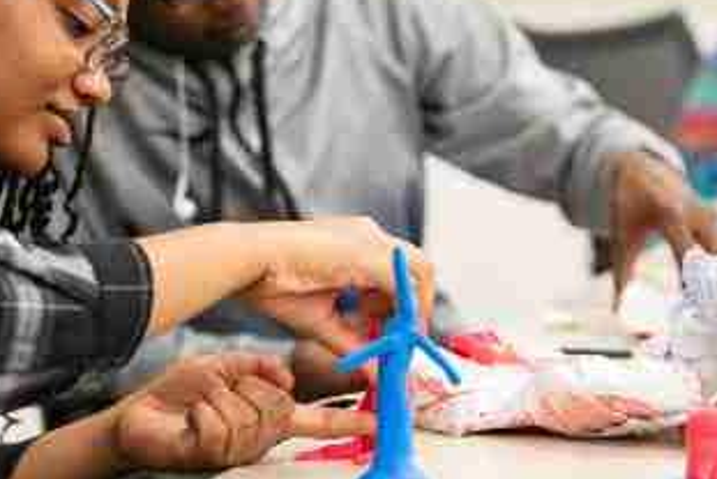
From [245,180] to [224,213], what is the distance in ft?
0.13

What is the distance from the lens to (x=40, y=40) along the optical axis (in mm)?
1418

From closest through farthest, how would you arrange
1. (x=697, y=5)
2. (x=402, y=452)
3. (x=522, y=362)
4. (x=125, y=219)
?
(x=402, y=452)
(x=522, y=362)
(x=125, y=219)
(x=697, y=5)

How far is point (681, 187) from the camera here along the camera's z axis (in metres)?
2.13

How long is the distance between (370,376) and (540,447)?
0.15 metres

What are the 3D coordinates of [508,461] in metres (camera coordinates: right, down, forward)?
(0.09, 0.14, 1.37)

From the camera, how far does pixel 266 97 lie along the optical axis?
89.9 inches

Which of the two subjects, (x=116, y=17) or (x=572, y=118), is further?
(x=572, y=118)

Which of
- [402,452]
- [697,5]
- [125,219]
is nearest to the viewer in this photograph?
[402,452]

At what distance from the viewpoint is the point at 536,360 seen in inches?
60.2

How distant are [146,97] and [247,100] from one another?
0.10 metres

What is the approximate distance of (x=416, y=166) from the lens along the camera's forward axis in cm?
239

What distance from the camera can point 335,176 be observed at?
7.65ft

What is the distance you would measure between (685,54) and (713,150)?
1.46ft

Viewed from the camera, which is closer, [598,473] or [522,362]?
[598,473]

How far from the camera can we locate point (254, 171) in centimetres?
227

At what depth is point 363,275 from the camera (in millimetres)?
1483

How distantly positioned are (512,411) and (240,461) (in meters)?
0.20

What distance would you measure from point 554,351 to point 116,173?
1.94ft

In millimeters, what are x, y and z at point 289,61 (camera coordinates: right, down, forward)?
(-72, -186, 2318)

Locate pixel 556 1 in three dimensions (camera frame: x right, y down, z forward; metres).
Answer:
(0.36, -0.43, 4.03)

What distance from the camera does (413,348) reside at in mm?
1324

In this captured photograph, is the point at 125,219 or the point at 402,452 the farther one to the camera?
the point at 125,219
